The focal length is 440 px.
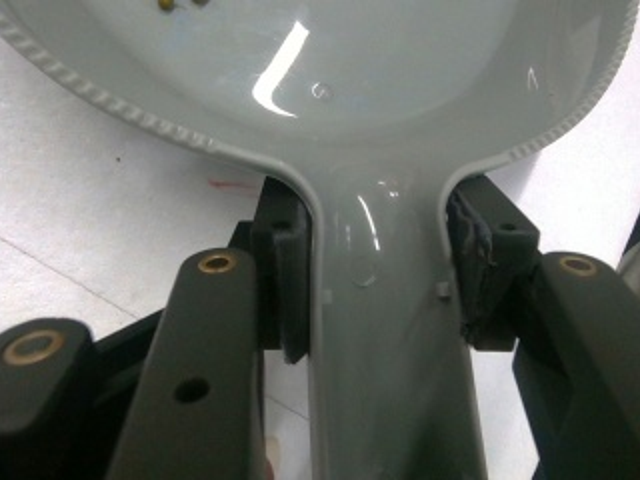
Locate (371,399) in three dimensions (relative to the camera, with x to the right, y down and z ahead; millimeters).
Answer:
(9, 29, 79)

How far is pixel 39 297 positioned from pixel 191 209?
0.130 ft

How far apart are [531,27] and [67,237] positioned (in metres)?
0.137

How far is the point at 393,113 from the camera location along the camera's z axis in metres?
0.118

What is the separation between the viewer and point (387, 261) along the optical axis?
87mm

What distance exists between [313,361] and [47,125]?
0.086 meters

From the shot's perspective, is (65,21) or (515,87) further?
(515,87)

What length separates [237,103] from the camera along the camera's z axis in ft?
0.354

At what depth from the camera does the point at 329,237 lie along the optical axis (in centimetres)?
8.9

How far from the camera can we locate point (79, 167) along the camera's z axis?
0.109 m

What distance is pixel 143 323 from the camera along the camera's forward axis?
0.074m

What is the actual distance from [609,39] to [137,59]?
0.381 ft

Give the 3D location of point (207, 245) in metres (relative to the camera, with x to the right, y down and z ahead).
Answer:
(-0.029, 0.001, 0.113)

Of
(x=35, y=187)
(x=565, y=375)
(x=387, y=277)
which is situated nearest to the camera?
(x=565, y=375)

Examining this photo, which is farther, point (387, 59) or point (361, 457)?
point (387, 59)

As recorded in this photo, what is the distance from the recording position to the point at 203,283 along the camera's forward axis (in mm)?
71

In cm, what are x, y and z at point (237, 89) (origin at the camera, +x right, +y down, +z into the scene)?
(-2.0, -3.7, 10.8)

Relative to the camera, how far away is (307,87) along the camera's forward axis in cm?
11.2

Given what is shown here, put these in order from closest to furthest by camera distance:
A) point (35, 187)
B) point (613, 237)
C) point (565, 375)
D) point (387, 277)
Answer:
point (565, 375) < point (387, 277) < point (35, 187) < point (613, 237)

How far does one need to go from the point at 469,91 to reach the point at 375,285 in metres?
0.071

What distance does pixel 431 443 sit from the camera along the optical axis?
7.5 cm
